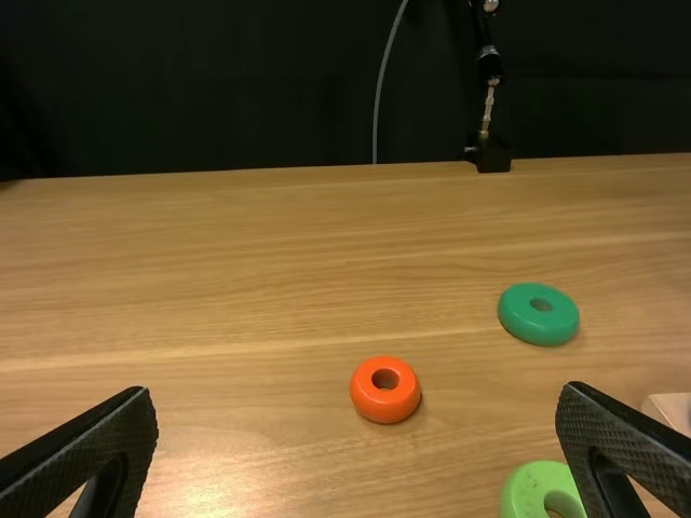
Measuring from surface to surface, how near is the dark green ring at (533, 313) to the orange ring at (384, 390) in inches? 3.7 inches
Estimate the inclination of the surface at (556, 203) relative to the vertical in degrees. 90 deg
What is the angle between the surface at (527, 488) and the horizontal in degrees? 2 deg
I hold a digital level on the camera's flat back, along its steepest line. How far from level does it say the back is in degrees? 56 deg
